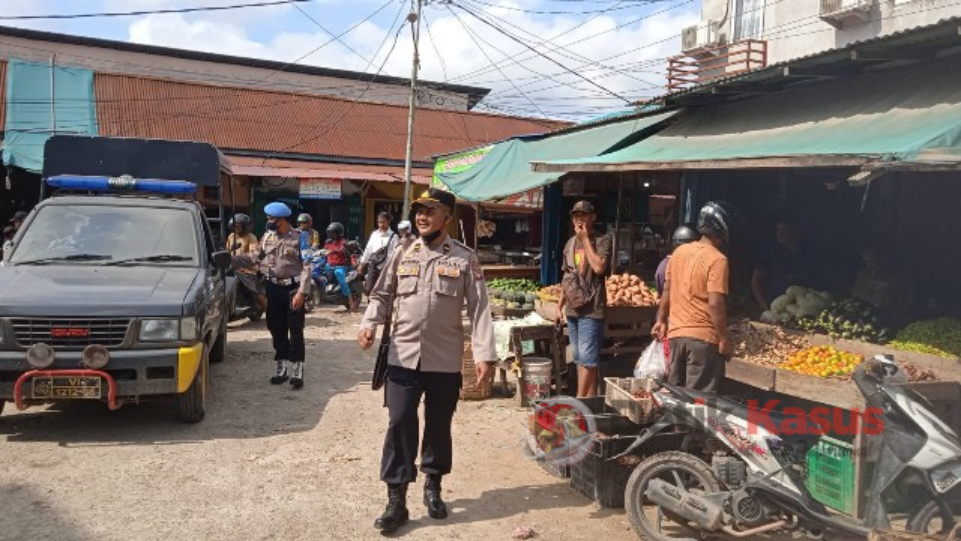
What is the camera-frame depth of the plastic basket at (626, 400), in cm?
452.7
